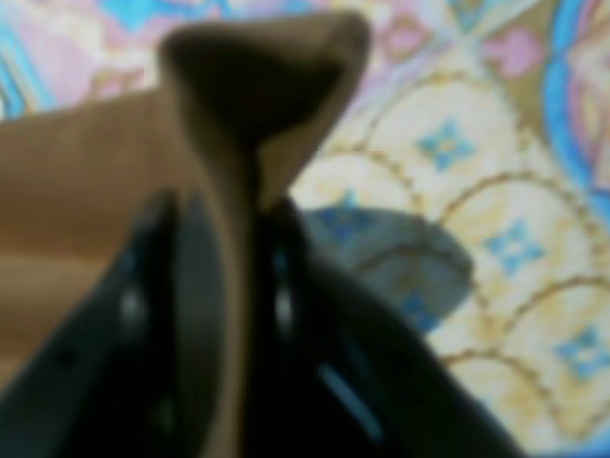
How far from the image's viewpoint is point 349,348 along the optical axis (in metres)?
0.086

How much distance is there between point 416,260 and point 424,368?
93mm

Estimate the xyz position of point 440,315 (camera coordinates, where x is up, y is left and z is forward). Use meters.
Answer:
(-0.020, -0.030, 0.172)

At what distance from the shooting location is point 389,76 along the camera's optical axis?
18.3 cm

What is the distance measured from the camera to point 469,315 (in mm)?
172

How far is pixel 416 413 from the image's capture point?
0.248 ft

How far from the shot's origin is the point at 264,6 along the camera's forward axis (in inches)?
7.39

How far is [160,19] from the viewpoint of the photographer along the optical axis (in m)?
0.188

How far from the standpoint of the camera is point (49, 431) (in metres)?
0.068

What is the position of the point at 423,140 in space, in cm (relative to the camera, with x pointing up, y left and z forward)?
(2.0, -2.7, 18.0)

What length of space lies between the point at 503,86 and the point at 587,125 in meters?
0.021

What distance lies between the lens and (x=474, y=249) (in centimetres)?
17.5

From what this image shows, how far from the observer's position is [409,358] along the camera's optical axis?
0.085 metres

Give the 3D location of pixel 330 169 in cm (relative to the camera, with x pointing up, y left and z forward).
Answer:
(1.4, -0.5, 17.9)
